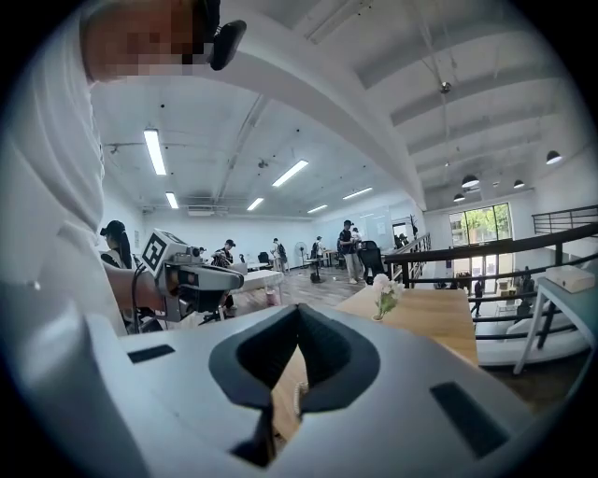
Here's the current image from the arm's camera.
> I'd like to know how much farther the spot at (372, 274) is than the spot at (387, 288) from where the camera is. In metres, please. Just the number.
1.81
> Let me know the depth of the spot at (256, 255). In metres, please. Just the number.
5.98
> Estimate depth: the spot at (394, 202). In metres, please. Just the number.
4.70
